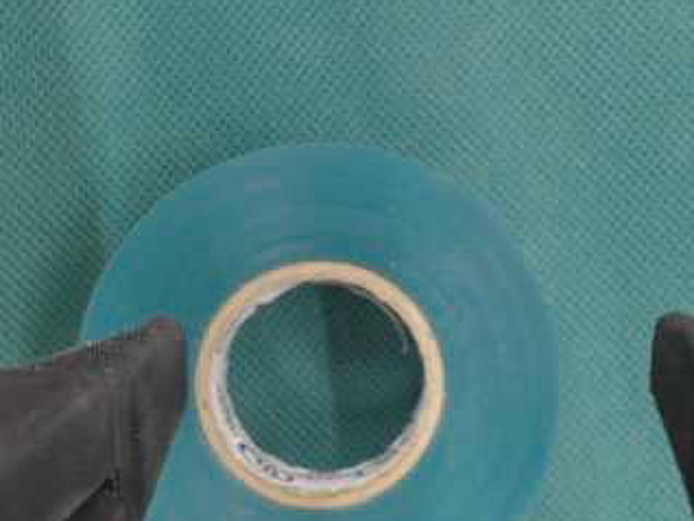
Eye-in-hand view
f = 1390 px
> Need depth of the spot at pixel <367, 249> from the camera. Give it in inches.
About 8.1 in
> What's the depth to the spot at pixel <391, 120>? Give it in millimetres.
About 224 mm
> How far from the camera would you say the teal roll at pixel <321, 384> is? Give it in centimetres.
About 22.4 cm
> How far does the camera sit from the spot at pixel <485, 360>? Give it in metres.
About 0.206 m
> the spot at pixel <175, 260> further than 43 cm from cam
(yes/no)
No
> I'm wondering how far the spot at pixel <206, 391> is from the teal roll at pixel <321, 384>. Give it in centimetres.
About 2.3 cm
